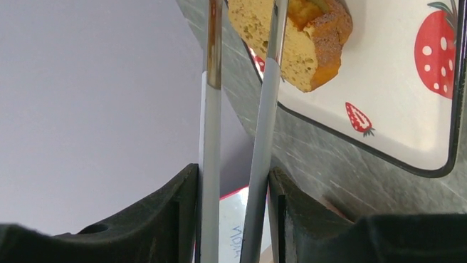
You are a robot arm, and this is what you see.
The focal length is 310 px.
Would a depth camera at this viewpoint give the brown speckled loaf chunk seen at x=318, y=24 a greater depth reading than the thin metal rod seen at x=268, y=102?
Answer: yes
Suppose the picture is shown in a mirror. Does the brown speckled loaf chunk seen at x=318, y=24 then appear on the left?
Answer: yes
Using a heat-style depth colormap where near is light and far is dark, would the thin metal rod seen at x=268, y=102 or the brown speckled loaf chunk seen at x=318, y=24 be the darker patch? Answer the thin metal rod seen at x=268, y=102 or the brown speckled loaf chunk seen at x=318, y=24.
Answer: the brown speckled loaf chunk
